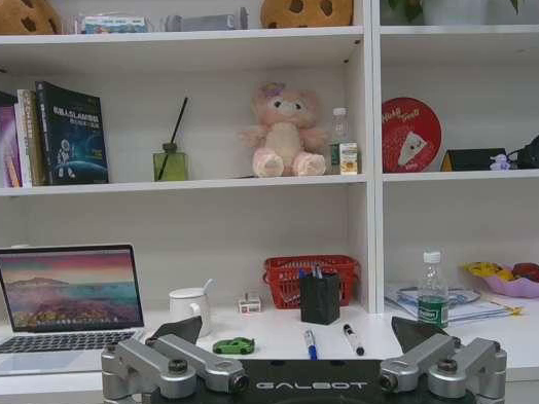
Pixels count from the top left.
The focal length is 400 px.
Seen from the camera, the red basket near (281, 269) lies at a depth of 1.003 metres.
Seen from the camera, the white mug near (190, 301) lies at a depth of 0.843 metres.
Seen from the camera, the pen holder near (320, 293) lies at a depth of 0.908 metres.
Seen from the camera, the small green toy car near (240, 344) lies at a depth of 0.758 metres.
